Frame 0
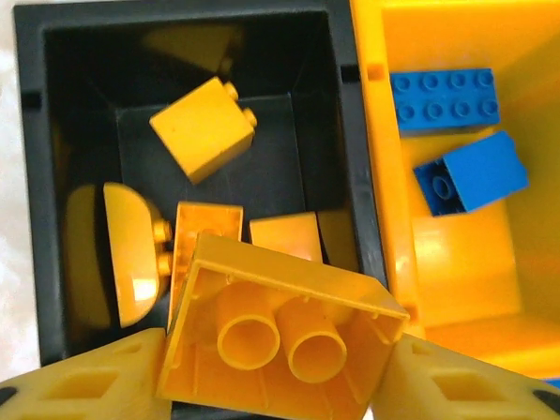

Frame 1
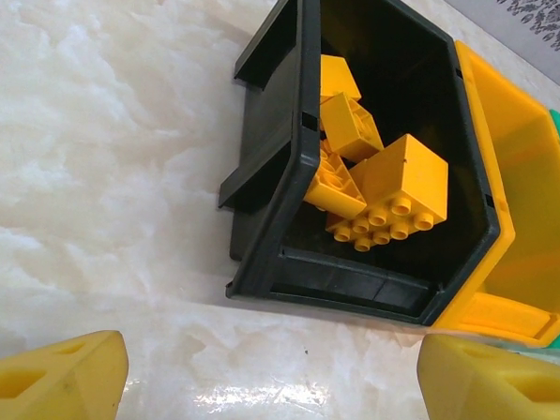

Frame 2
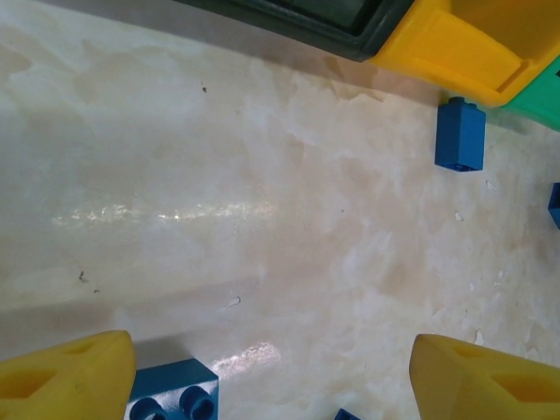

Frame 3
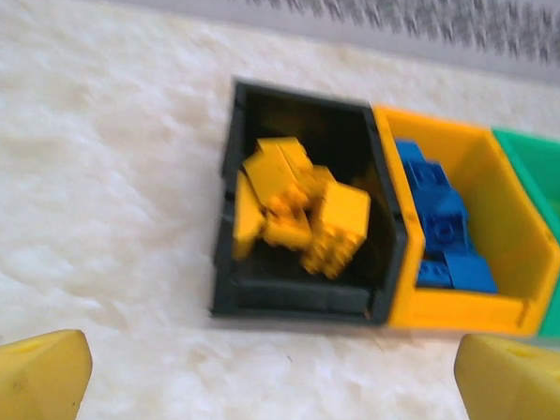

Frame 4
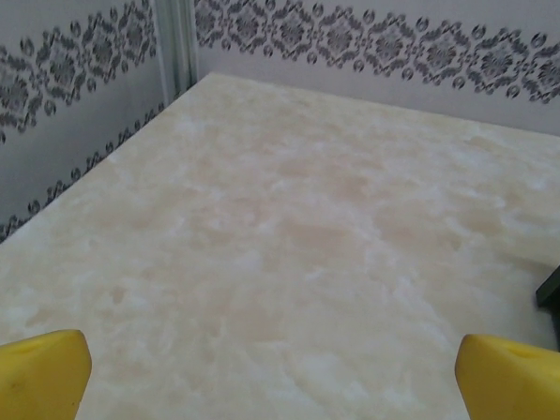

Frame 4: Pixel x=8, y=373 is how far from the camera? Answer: 67 millimetres
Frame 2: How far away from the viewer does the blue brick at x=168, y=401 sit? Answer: 112 millimetres
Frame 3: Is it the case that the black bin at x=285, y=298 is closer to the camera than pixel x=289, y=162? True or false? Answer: true
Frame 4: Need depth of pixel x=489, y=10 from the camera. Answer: 393 millimetres
